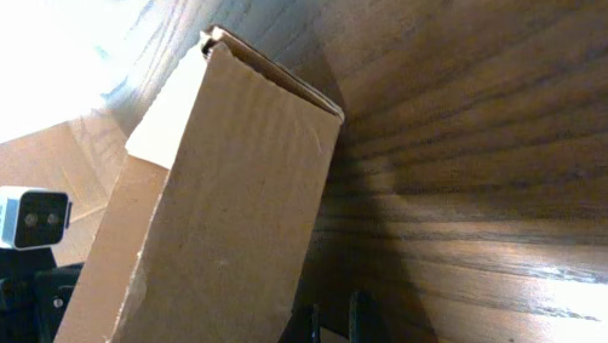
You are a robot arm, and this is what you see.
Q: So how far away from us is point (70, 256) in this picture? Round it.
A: 35 inches
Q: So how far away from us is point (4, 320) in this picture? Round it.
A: 10 inches
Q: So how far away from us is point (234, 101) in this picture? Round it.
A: 3 inches
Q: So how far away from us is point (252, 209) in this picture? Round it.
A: 4 inches
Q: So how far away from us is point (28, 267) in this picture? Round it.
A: 11 inches
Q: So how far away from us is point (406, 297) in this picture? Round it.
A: 5 inches
